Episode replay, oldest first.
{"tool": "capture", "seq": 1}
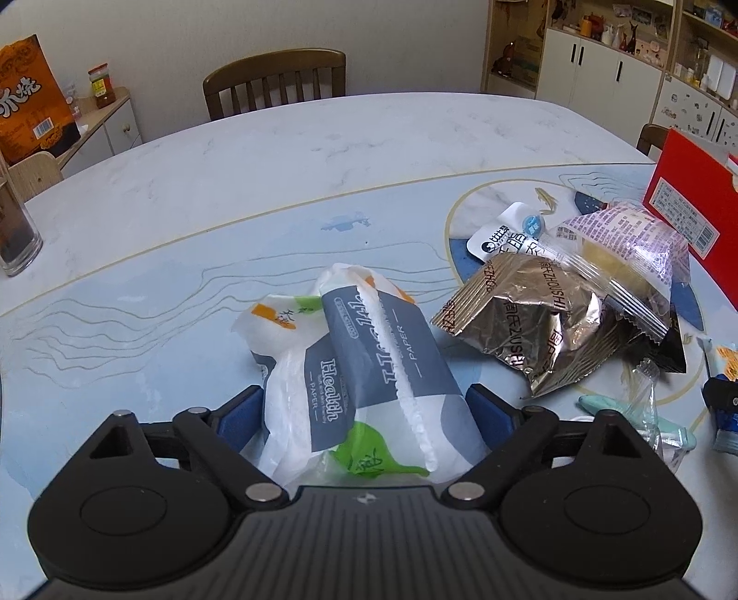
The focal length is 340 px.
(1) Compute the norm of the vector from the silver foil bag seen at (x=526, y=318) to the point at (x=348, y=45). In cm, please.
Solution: 115.5 cm
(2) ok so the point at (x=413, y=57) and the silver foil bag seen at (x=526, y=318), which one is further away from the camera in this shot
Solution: the point at (x=413, y=57)
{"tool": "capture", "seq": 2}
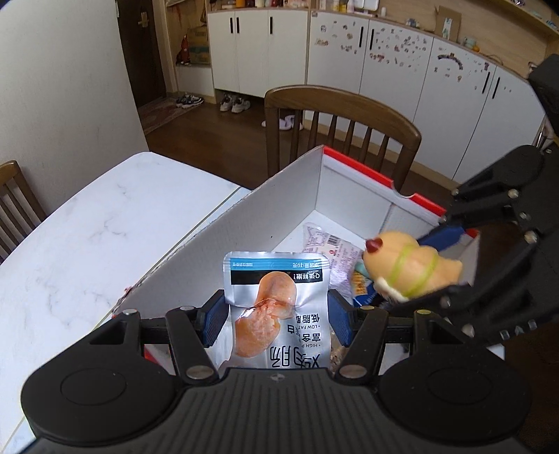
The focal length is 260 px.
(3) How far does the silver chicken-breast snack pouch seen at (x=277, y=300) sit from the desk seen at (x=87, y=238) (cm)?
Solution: 35.8 cm
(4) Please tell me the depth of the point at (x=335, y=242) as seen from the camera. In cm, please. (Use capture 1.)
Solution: 23.5 cm
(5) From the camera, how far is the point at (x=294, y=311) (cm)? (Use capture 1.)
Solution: 13.7 cm
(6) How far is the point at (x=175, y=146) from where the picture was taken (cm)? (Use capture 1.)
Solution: 38.2 cm
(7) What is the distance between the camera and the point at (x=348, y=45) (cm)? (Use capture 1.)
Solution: 89.3 cm
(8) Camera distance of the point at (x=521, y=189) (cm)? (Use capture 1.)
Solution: 29.5 cm
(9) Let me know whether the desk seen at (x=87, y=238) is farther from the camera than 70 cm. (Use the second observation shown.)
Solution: no
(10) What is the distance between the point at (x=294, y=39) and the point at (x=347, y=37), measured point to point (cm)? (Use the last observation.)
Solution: 40.1 cm
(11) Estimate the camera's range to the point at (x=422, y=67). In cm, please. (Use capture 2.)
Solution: 115.1 cm
